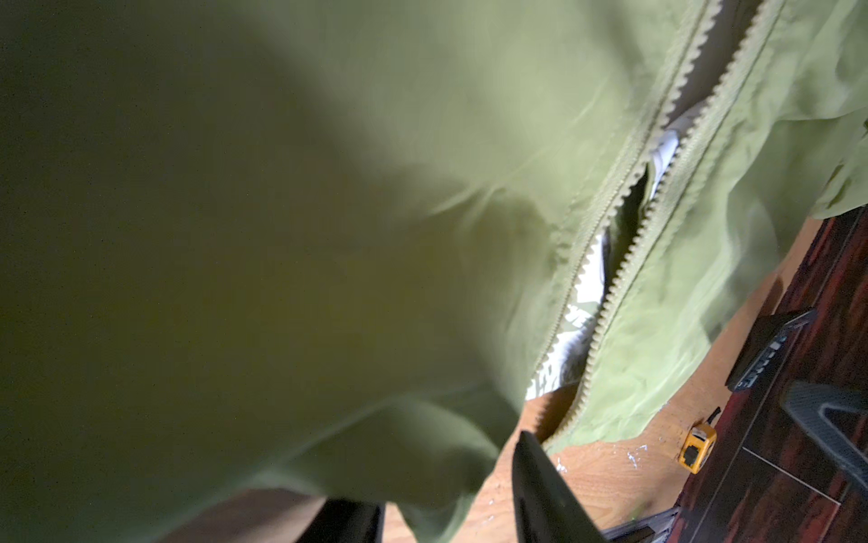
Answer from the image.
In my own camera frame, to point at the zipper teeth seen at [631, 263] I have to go up.
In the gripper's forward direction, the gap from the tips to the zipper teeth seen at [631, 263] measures 0.05 m.
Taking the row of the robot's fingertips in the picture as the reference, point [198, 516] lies below it.
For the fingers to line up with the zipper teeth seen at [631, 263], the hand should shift 0.07 m right.
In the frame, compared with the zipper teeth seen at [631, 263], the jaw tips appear lower.
